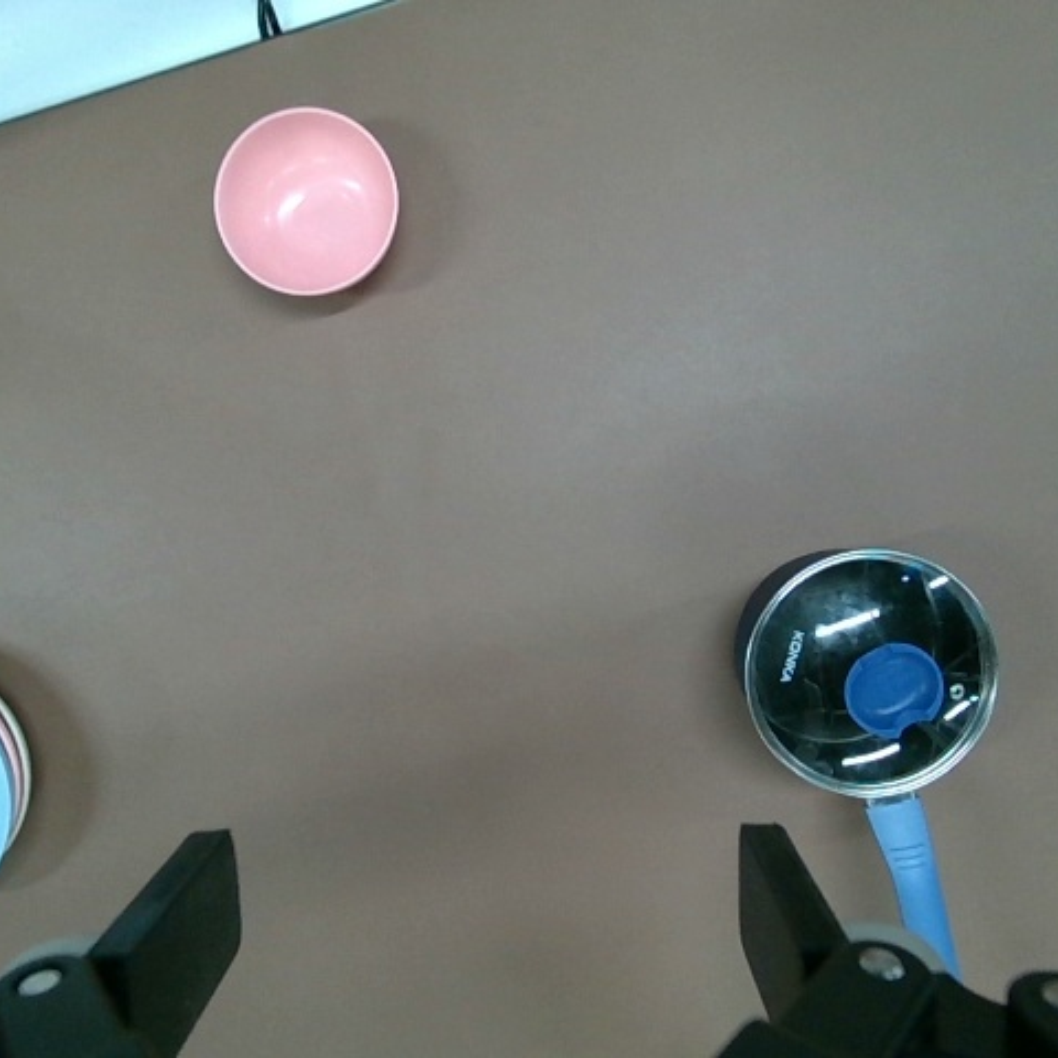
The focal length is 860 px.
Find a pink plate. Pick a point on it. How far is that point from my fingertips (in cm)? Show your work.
Where the fingertips would meet: at (489, 843), depth: about 16.4 cm
Pink plate: at (307, 186), depth: about 66.0 cm
Forward = object depth - fingertip depth = 66.0 - 16.4 = 49.6 cm
Right of the fingertips: about -17.4 cm
Down from the fingertips: about -32.9 cm
Straight-line distance = sqrt(forward^2 + right^2 + down^2) = sqrt(49.6^2 + (-17.4)^2 + (-32.9)^2) = 62.0 cm
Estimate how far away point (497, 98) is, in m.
0.65
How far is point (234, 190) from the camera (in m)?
0.64
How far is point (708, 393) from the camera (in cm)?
65.8
